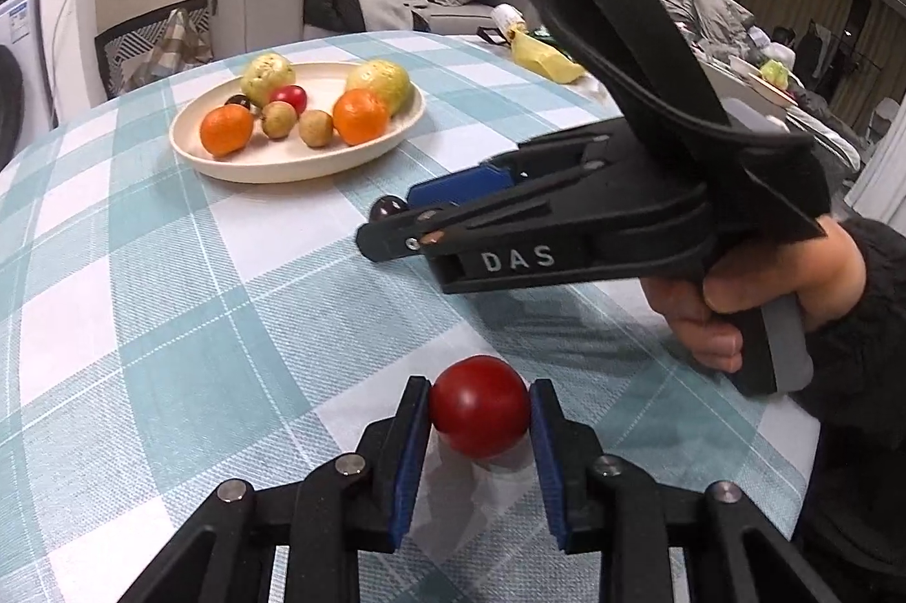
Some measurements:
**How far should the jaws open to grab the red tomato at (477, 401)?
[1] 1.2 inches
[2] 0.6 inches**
[1]

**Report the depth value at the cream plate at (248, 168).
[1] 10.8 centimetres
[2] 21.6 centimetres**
[2]

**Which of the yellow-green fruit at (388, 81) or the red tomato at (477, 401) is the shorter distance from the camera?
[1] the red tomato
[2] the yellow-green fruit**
[1]

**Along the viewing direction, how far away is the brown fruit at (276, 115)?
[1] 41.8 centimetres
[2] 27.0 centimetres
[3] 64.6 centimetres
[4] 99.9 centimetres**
[2]

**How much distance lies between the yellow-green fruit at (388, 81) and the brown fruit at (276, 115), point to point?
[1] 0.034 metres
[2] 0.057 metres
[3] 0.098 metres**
[3]

